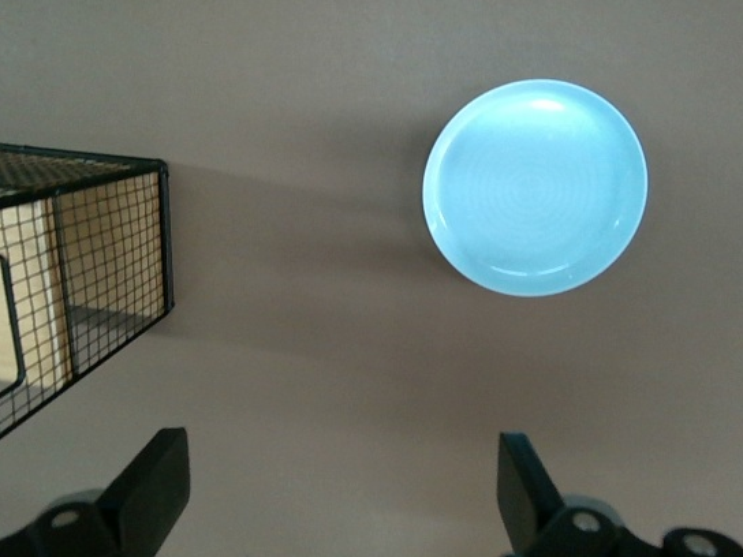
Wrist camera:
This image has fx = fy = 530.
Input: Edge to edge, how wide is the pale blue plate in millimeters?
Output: 183
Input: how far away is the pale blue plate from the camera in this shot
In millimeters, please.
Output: 456
